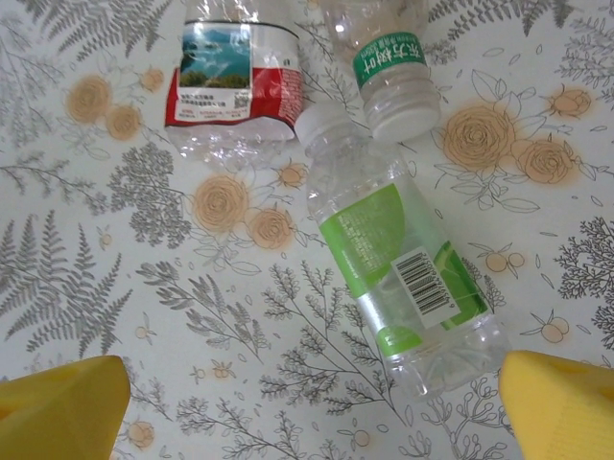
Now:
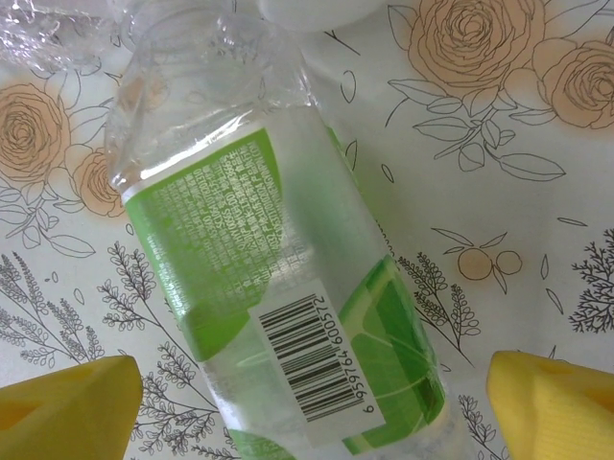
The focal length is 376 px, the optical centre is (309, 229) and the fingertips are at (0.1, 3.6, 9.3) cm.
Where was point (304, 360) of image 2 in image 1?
[419, 284]
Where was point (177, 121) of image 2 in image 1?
[348, 182]
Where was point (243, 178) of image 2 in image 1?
[384, 205]
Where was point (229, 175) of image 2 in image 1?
[377, 204]
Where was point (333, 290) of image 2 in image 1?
[429, 251]
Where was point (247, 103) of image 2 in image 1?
[380, 173]
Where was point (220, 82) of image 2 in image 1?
[365, 166]
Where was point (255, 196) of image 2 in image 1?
[390, 212]
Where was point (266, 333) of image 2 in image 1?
[399, 273]
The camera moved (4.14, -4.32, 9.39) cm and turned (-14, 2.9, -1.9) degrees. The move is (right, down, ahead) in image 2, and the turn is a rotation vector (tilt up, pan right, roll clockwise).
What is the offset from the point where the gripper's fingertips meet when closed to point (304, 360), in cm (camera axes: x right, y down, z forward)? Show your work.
Match in image 1: (419, 284)
Lens distortion: small
Corrected for the turn = (419, 284) rotated by (14, -2.9, 1.9) degrees = (398, 195)
Parallax in y = 195 - 360 = -165 px
Pixels from centre = 195 - 229 = -34 px
Depth = (focal length · move down - pixels from centre · move ahead) / parallax = (376 · (-4.32) - (-34) · 9.39) / (-165) = (-1624.32 - (-319.26)) / (-165) = -1305.06 / (-165) = 7.9 cm
Right of the camera = (x - centre x) · depth / focal length = (304 - 309) · 7.9 / 376 = -0.1 cm
Down from the camera = (y - centre y) · depth / focal length = (360 - 229) · 7.9 / 376 = 2.8 cm
From the fingertips = (right, down, depth) - fingertips = (-0.1, 2.8, 7.9) - (0.1, 3.6, 9.3) = (-0.2, -0.8, -1.4) cm
If I closed now, would that point be between the fingertips? maybe
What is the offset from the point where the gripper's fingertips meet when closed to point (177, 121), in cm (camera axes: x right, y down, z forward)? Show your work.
Match in image 1: (348, 182)
Lens distortion: small
Corrected for the turn = (348, 182) rotated by (14, -2.9, 1.9) degrees = (334, 85)
Parallax in x = 334 - 177 = 157 px
Pixels from centre = 334 - 309 = 25 px
Depth = (focal length · move right - pixels from centre · move ahead) / parallax = (376 · 4.14 - 25 · 9.39) / 157 = (1556.64 - 234.75) / 157 = 1321.89 / 157 = 8.4 cm
Right of the camera = (x - centre x) · depth / focal length = (177 - 309) · 8.4 / 376 = -2.9 cm
Down from the camera = (y - centre y) · depth / focal length = (121 - 229) · 8.4 / 376 = -2.4 cm
From the fingertips = (right, down, depth) - fingertips = (-2.9, -2.4, 8.4) - (0.1, 3.6, 9.3) = (-3.0, -6.0, -0.9) cm
If I closed now, would that point be between the fingertips? no
